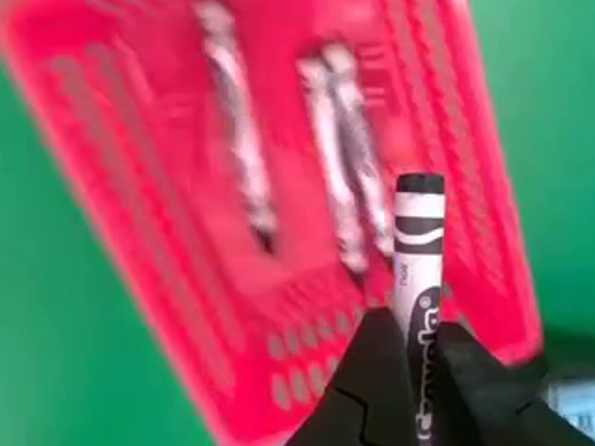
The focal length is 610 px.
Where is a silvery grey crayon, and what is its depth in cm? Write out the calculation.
Pixel: (215, 19)
Edge pixels: (210, 0), (270, 249)
Span in the image = √((270 − 210)² + (249 − 0)²) = 256 px
Actual span ≈ 9.0 cm
Distance from the camera = focal length × actual span ÷ span in the image = 610 × 9.0 ÷ 256 = 21.4 cm
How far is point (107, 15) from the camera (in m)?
0.187
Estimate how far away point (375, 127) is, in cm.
22.9
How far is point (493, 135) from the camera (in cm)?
18.0
